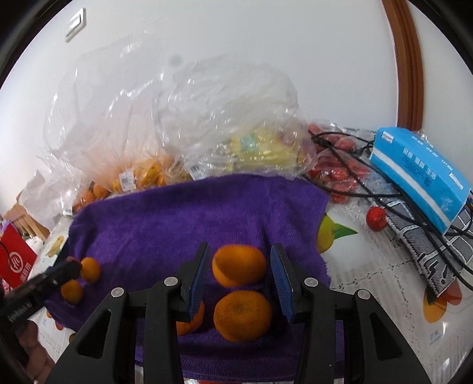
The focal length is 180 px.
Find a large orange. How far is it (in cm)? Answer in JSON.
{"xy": [237, 265], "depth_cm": 12.7}
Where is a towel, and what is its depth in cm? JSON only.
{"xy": [142, 235], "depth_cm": 21.9}
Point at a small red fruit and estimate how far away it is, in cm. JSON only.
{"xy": [377, 221], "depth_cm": 15.4}
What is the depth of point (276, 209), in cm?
17.2
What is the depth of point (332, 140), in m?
0.242
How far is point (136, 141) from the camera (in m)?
0.247
